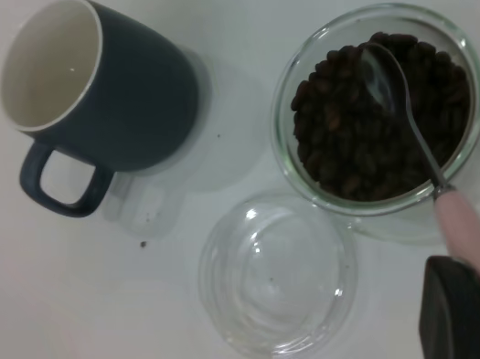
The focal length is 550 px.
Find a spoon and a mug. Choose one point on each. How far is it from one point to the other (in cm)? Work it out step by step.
Spoon: at (470, 242), depth: about 12.6 cm
Mug: at (101, 89), depth: about 29.3 cm
Difference in the image plane: about 14.2 cm
Depth difference = 29.3 - 12.6 = 16.7 cm
Distance = sqrt(difference in the image plane^2 + depth difference^2) = sqrt(14.2^2 + 16.7^2) = 21.9 cm
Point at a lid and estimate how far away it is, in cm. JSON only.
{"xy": [280, 269], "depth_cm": 31.1}
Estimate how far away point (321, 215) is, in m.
0.309
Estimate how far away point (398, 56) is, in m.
0.237
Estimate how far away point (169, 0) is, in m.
0.408
